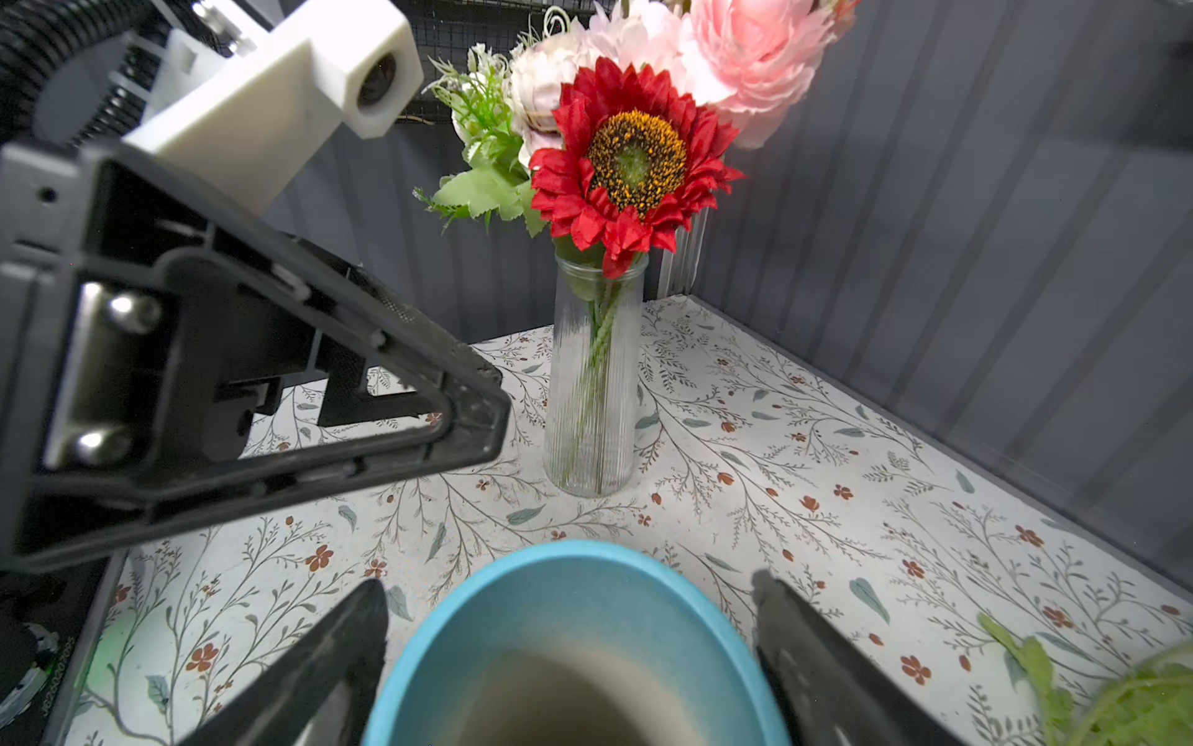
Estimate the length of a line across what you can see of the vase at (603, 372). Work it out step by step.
Actual size ~ 7.0 cm
Opposite edges: (551, 369), (637, 374)
Apparent size = sqrt((637 - 551)**2 + (374 - 369)**2) = 86 px
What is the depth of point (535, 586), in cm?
9.4
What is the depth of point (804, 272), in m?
0.583
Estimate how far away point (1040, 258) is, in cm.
38.0
